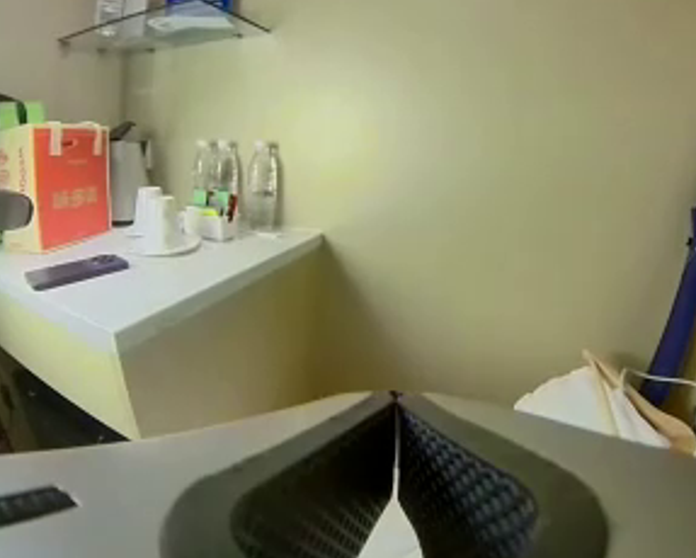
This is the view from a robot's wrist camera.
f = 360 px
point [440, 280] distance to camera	31.9 inches
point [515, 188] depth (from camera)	26.9 inches
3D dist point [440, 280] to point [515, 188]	10.3 inches
